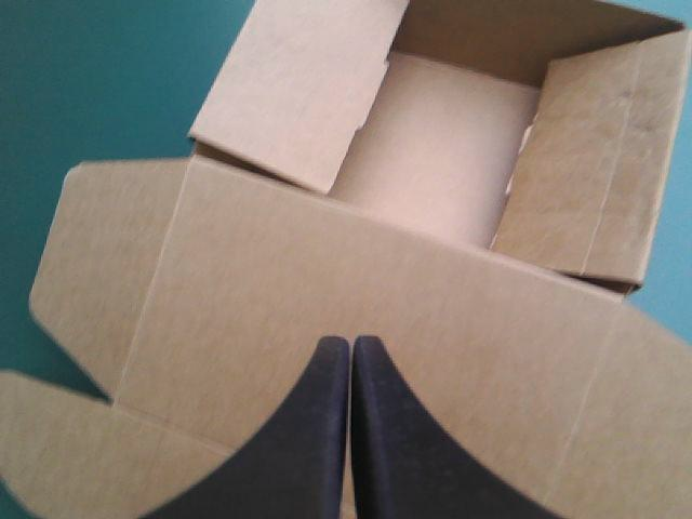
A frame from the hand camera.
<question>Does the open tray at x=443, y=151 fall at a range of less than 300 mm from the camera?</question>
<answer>No.</answer>
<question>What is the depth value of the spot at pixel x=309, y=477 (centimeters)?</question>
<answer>About 6.8 cm.</answer>
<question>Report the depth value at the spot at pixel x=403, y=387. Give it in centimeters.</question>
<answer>It's about 9.5 cm away.</answer>
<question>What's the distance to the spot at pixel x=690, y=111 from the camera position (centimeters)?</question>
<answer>42.9 cm.</answer>
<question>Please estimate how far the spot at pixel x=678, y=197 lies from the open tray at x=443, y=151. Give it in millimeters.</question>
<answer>About 180 mm apart.</answer>
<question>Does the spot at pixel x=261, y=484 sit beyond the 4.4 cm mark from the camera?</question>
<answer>Yes.</answer>
